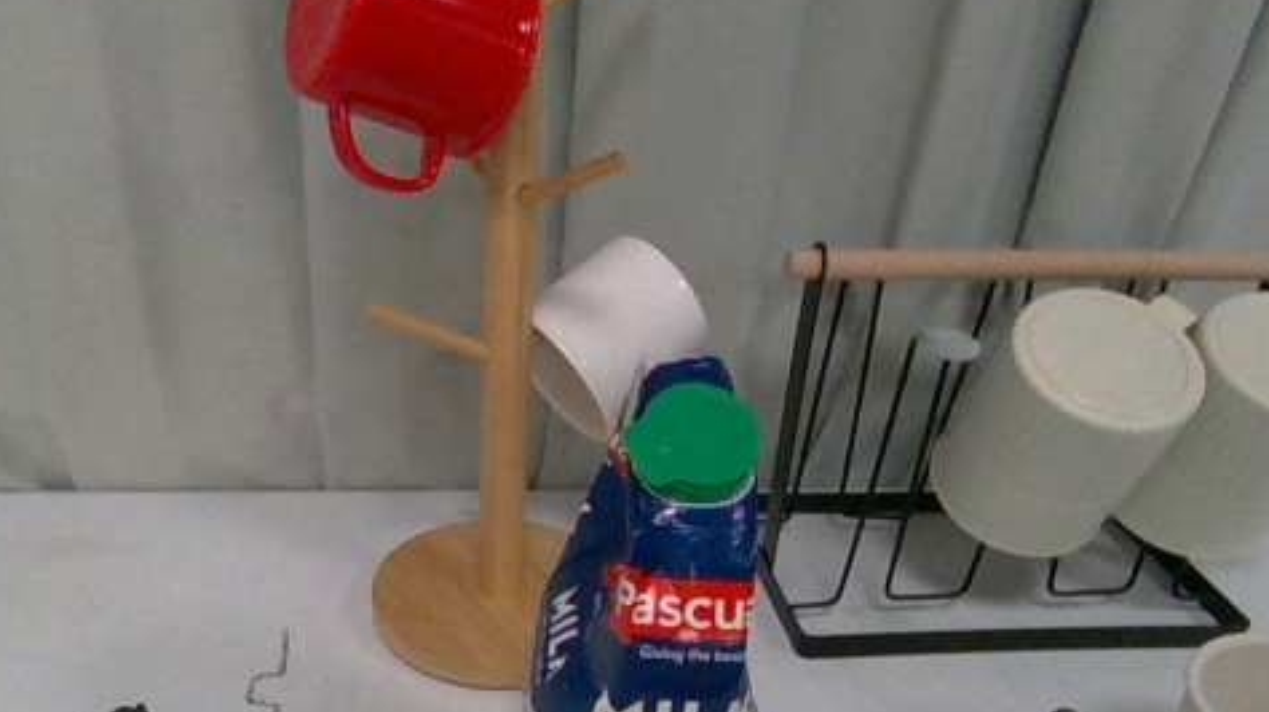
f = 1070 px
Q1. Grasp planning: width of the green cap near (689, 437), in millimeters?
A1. 32 mm

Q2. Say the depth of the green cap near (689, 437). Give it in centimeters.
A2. 26.2 cm

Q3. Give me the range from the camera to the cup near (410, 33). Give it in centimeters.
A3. 35.1 cm

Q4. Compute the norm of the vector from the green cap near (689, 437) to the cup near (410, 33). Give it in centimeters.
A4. 18.0 cm

